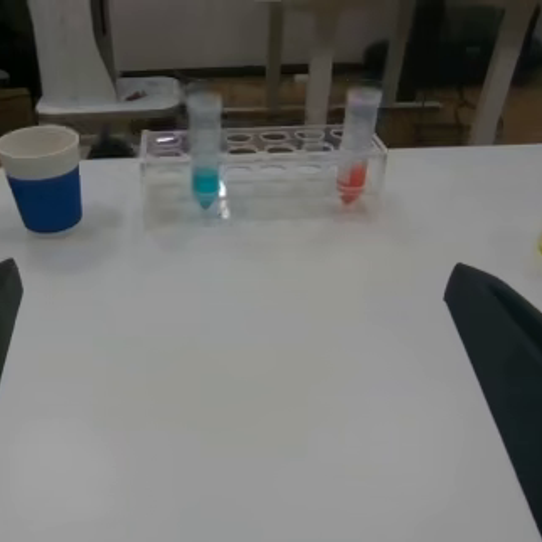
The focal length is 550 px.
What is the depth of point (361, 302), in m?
0.451
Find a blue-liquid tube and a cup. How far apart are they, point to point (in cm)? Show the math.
Blue-liquid tube: at (202, 101), depth: about 50.5 cm
Cup: at (37, 175), depth: about 49.0 cm
Difference in the image plane: about 16.5 cm
Depth difference = 50.5 - 49.0 = 1.5 cm
Straight-line distance = sqrt(difference in the image plane^2 + depth difference^2) = sqrt(16.5^2 + 1.5^2) = 16.6 cm
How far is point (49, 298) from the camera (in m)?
0.465
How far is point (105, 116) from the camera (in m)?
2.094
